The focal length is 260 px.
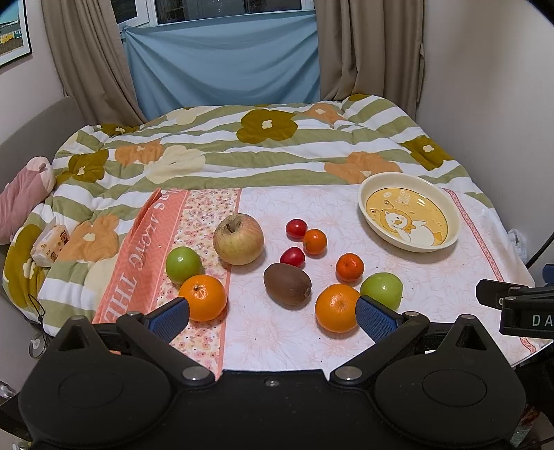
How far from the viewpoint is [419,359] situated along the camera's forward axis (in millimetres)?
61

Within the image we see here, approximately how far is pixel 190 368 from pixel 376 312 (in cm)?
9.3

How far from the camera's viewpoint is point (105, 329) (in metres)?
0.086

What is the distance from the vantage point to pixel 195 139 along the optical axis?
3.350 ft

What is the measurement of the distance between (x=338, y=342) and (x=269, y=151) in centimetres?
77.7

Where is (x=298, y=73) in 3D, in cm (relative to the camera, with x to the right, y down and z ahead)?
(16.2, -102.1, 133.3)

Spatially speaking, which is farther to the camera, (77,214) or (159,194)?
(77,214)

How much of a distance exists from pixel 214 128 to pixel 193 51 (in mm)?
661

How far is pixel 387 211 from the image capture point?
428mm

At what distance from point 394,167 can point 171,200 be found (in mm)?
729

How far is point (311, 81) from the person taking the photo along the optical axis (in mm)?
1376

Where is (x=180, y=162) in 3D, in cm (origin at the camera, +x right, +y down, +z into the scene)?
(-35.2, -29.9, 91.5)

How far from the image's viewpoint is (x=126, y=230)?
2.421 ft

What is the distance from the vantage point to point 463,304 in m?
0.297

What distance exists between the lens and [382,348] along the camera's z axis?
0.073 meters

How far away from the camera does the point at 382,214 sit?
1.391 feet

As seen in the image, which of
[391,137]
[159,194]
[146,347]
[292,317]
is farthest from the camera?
[391,137]

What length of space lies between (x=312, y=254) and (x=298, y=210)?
10.3cm

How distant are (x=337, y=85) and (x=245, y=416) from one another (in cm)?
149.9

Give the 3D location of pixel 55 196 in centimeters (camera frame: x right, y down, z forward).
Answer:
(-84.8, -17.2, 73.1)

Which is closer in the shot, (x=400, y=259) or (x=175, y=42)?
(x=400, y=259)

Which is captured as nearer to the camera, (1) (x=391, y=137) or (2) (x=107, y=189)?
(2) (x=107, y=189)

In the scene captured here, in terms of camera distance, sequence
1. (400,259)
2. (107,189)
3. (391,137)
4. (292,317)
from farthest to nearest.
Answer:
(391,137) → (107,189) → (400,259) → (292,317)
